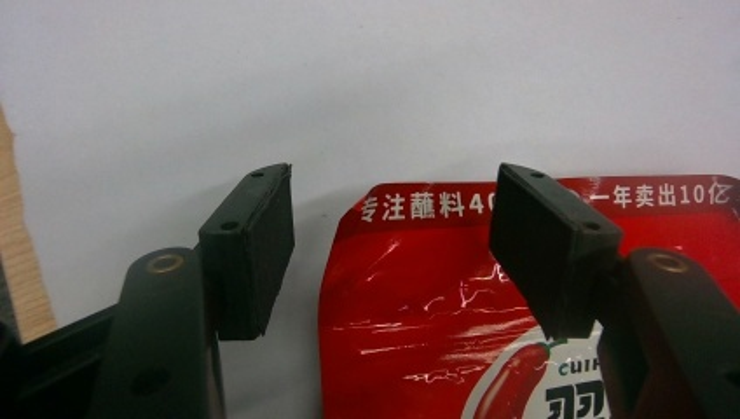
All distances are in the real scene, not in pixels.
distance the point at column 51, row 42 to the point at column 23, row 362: 10.5 centimeters
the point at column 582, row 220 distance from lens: 7.3 centimeters
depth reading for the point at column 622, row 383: 6.6 centimeters
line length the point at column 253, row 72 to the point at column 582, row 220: 10.8 centimeters
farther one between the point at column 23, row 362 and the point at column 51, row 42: the point at column 51, row 42
